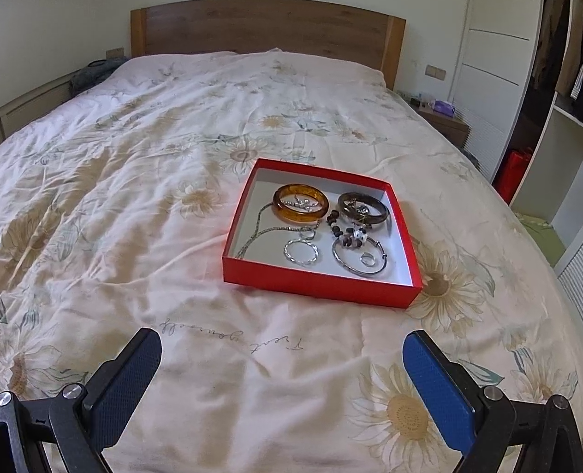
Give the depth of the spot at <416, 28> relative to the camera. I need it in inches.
Around 56.9 inches
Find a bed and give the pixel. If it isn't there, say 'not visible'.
<137, 166>
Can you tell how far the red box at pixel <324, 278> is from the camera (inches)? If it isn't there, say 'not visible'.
Around 10.4 inches
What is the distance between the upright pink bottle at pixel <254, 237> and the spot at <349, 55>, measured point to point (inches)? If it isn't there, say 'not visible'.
not visible
